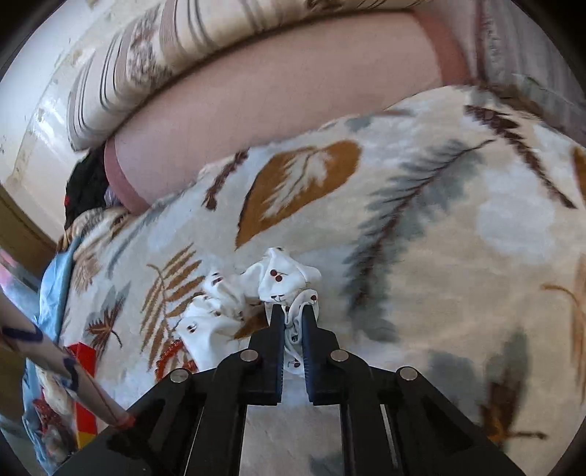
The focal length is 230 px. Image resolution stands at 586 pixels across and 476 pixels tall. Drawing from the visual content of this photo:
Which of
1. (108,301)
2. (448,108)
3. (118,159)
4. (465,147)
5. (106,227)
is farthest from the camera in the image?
(106,227)

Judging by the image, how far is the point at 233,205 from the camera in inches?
9.43

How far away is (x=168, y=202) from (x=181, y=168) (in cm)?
7.2

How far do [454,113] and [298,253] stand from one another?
283 millimetres

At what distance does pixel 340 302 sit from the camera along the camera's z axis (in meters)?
0.14

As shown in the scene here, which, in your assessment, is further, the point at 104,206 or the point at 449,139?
the point at 104,206

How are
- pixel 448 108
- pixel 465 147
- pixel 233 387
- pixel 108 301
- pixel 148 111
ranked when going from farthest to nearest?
pixel 148 111
pixel 108 301
pixel 448 108
pixel 465 147
pixel 233 387

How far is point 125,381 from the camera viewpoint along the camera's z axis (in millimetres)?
160

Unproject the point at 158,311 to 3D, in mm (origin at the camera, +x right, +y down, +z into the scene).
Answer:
(-133, 59, 195)

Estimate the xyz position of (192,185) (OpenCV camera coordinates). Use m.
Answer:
(-0.158, -0.112, 0.334)

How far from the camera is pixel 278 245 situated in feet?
0.60

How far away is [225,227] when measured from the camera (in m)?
0.22

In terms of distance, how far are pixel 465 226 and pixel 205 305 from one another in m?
0.18

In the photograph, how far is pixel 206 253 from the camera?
21.2 cm

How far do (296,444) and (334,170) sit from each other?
0.748ft

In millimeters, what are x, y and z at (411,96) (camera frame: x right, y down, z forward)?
(197, -251, 256)

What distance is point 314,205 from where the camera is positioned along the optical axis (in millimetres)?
193

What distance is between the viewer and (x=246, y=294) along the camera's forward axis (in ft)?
0.43

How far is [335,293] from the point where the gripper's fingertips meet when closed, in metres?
0.03

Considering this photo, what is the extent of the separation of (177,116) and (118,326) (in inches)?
12.97

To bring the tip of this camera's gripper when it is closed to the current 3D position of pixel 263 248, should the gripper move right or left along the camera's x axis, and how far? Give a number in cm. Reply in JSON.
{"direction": "left", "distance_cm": 2.3}

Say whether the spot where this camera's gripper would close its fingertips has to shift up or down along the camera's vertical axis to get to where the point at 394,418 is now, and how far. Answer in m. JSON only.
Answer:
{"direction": "down", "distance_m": 0.019}

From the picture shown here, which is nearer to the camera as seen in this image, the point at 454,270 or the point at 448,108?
the point at 454,270

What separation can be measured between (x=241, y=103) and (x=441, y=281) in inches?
13.55

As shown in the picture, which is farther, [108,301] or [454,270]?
[108,301]

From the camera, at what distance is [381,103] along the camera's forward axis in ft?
0.92

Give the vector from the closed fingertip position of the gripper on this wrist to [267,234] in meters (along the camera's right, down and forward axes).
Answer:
(-0.020, -0.053, 0.064)
